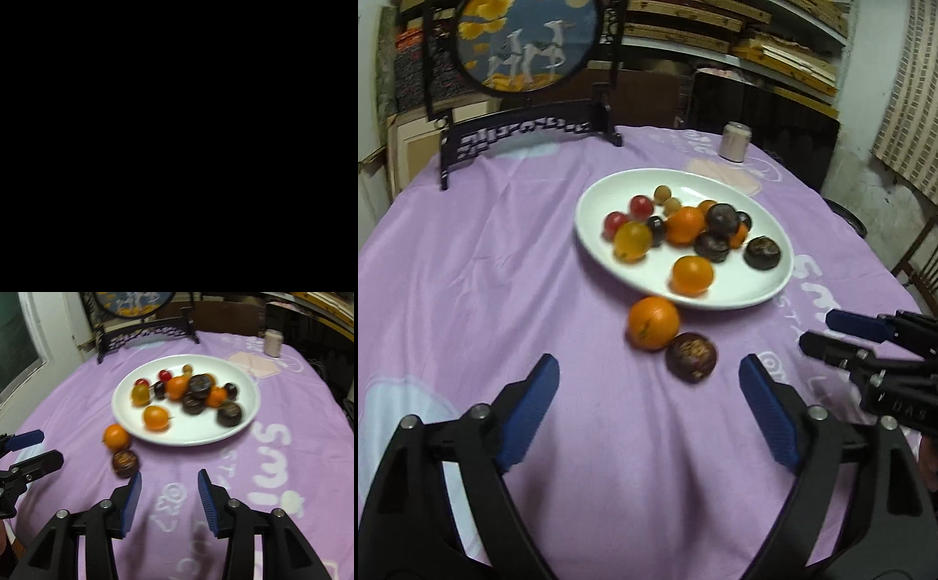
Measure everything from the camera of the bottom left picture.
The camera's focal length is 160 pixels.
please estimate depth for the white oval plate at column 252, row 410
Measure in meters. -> 0.211 m
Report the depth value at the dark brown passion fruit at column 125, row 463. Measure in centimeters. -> 18.8 cm
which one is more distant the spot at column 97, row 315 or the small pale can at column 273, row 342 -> The spot at column 97, row 315
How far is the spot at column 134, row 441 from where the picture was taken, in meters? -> 0.232 m
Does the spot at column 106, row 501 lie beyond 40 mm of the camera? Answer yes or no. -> Yes
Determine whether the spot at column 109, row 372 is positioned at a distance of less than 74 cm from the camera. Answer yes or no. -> Yes
